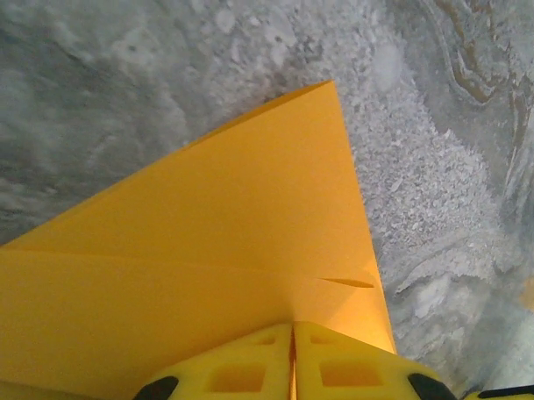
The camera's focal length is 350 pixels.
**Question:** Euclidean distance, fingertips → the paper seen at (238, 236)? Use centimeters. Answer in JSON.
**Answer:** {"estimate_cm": 3.6}

